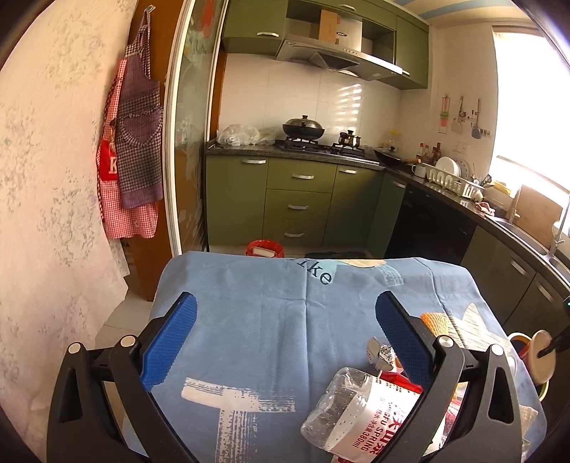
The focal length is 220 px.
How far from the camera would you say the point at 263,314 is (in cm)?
28.2

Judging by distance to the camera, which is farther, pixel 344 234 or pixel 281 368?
pixel 344 234

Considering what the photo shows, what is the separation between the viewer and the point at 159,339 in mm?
69

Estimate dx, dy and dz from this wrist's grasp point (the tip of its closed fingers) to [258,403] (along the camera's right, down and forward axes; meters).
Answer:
(-0.025, 0.138, 0.043)

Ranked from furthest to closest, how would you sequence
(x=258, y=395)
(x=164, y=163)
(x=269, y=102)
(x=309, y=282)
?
(x=269, y=102) > (x=164, y=163) > (x=309, y=282) > (x=258, y=395)

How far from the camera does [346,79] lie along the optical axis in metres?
1.558

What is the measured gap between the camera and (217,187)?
137.8 cm

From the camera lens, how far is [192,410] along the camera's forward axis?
0.152 meters

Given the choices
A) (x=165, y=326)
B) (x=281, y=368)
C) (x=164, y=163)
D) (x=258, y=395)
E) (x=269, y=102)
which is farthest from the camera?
(x=269, y=102)

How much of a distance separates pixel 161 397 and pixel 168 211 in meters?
0.738

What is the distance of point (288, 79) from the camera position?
4.973 feet

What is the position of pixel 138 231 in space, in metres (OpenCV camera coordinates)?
(-0.631, -0.014, 0.813)

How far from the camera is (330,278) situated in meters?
0.348

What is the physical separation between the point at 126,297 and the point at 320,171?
1495mm

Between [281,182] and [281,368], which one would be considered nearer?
[281,368]

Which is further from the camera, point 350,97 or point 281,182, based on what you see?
point 350,97

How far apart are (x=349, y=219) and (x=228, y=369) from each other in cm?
154.5

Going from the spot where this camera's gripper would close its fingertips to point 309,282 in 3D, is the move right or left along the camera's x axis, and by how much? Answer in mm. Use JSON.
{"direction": "right", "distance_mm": 43}

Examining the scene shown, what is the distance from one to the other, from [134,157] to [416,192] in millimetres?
1475

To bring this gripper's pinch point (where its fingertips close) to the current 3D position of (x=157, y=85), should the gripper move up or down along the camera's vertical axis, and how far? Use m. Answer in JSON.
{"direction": "up", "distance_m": 0.591}

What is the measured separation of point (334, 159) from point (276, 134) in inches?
22.45

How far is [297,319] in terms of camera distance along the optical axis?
28.3 centimetres

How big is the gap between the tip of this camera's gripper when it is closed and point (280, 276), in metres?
0.214

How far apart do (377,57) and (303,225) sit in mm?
1515

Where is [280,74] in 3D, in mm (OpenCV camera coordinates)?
(-19, -1350, 1488)

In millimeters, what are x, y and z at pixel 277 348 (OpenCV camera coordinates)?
(-6, 137, 239)

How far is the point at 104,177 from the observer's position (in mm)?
640
